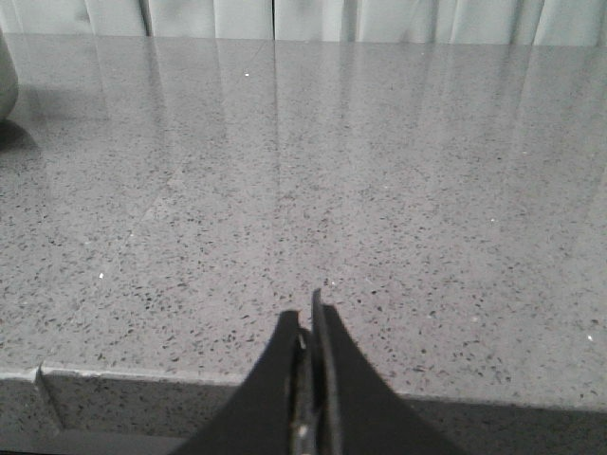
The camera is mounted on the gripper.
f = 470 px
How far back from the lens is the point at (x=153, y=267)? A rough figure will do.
It's 24 cm away.
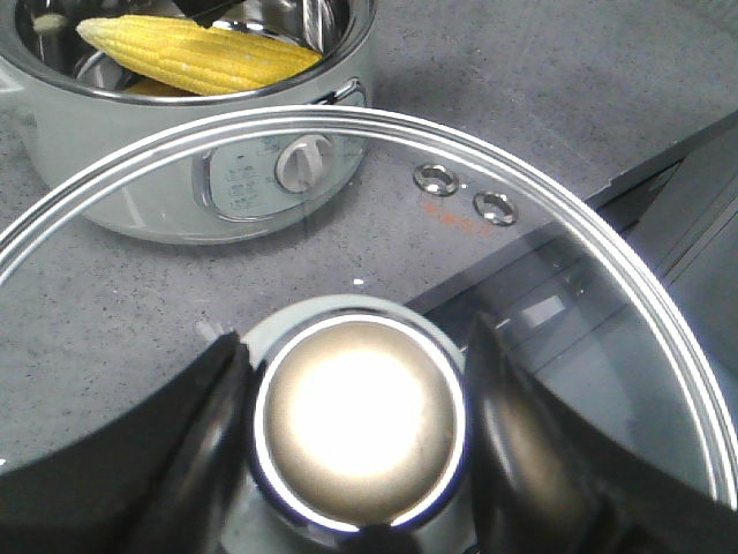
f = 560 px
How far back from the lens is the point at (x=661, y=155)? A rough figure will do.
It's 52 cm away.
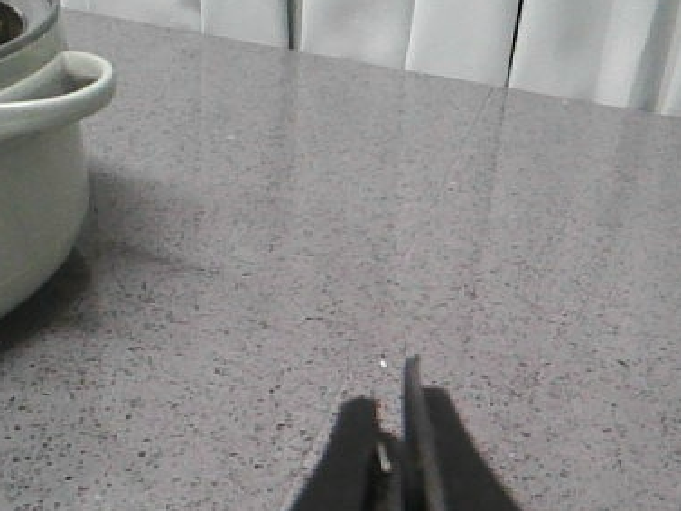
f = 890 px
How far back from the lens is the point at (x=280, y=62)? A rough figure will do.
It's 77 cm away.
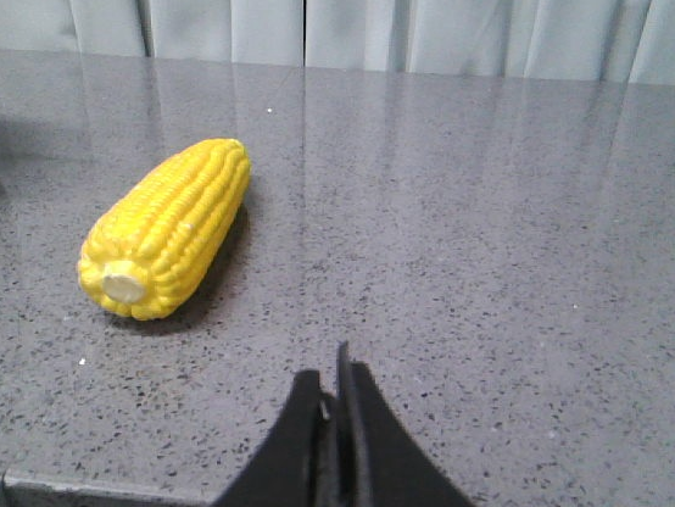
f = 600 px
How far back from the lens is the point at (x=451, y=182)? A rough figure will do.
It's 43 cm away.
